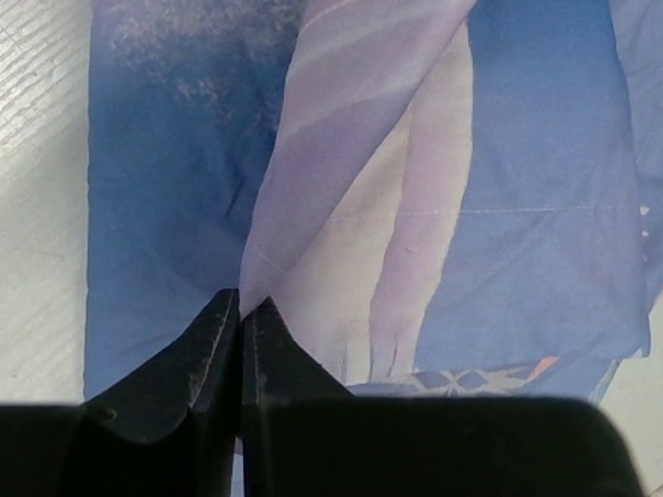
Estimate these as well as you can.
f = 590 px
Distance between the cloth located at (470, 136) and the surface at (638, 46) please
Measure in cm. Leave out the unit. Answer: 11.6
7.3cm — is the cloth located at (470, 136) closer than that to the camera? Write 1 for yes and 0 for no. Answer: 0
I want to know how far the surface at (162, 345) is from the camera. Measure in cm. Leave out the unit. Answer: 20.9
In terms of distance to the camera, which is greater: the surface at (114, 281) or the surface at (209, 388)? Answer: surface at (114, 281)
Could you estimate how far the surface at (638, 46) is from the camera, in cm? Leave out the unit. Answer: 24.3
